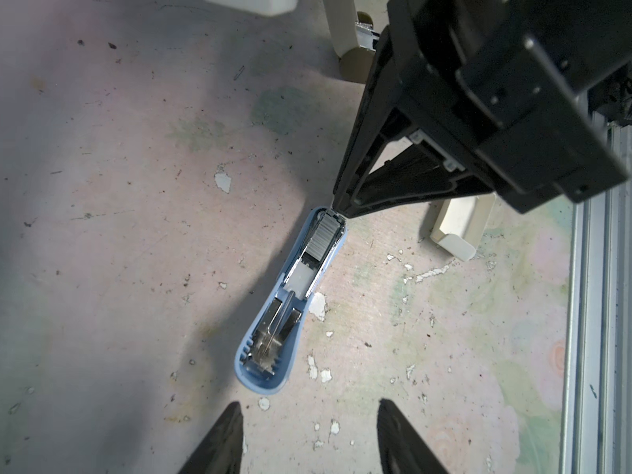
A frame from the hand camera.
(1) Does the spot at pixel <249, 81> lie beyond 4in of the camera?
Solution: Yes
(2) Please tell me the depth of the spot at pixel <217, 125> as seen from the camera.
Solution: 6.9in
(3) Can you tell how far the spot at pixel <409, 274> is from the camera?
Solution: 7.7in
